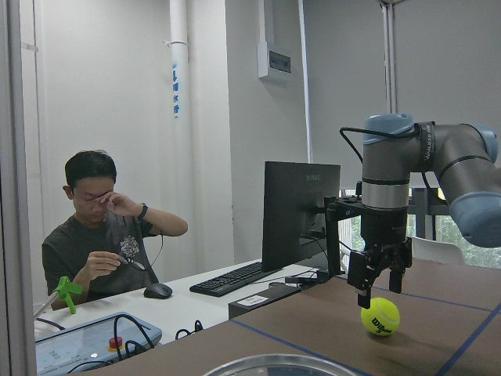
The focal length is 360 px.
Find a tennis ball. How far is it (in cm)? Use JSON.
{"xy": [381, 317], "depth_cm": 64.7}
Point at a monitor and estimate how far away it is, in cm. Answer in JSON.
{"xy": [296, 187], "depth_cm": 113.5}
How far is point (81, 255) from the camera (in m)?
1.38
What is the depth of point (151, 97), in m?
2.80
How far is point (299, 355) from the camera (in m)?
0.60
